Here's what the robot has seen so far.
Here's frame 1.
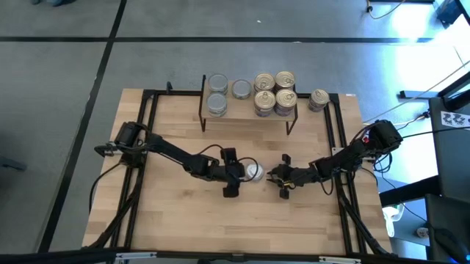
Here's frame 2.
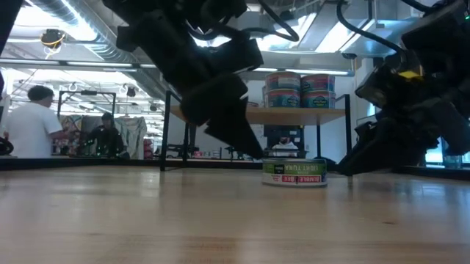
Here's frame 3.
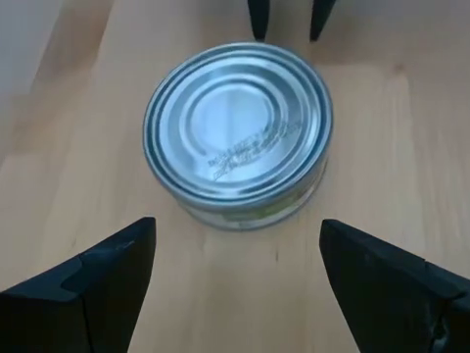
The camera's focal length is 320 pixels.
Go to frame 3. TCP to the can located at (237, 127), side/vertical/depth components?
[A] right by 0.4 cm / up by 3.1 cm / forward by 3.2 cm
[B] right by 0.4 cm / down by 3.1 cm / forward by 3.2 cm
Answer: A
